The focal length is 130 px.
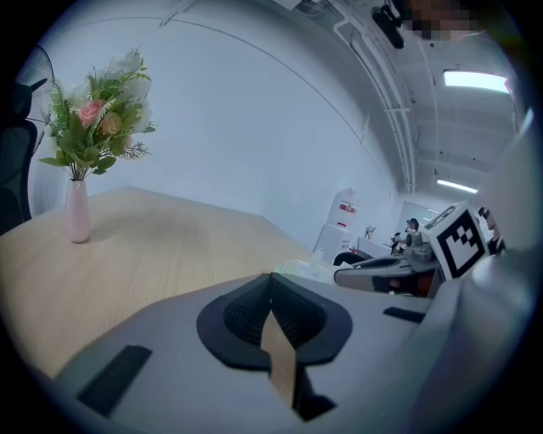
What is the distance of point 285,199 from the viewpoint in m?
1.12

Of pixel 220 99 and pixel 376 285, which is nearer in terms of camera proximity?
pixel 376 285

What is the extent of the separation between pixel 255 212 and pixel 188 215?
1.869ft

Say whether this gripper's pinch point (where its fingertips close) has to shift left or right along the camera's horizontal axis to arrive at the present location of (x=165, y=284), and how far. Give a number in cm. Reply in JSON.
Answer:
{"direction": "left", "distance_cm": 18.6}

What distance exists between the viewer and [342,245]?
129.7 centimetres

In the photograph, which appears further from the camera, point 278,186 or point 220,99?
point 278,186

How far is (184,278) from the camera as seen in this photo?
19.8 cm

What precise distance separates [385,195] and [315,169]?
2.55m

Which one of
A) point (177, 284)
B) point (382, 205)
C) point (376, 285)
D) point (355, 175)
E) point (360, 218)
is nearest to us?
point (376, 285)

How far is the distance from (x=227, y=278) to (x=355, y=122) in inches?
84.50

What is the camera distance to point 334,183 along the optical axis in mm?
1378

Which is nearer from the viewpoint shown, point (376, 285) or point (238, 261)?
point (376, 285)

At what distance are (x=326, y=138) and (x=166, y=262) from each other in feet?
4.95

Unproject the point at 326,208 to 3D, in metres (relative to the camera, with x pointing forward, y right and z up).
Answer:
(1.422, 0.656, 0.059)

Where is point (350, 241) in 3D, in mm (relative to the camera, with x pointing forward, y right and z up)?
(1372, 971, -328)

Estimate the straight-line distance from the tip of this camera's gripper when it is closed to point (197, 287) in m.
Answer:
0.18

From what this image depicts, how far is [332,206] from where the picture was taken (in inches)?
57.19

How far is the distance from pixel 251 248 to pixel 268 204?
2.170 feet

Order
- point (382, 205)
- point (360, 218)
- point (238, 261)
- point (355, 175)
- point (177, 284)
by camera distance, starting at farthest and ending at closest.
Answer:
point (382, 205) > point (360, 218) > point (355, 175) > point (238, 261) > point (177, 284)

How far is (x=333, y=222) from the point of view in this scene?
141.4 cm

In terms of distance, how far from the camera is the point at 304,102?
3.030ft

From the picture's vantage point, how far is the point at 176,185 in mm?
691

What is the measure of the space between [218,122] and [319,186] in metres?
1.08

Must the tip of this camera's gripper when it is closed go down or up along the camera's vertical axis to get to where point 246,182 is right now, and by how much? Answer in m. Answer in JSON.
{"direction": "up", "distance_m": 0.284}

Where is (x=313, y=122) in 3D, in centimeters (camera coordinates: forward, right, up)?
(102.7, 41.2, 87.2)

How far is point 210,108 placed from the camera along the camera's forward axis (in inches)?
25.46

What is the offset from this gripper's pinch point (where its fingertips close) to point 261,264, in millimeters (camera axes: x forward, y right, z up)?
(238, -32, -89)
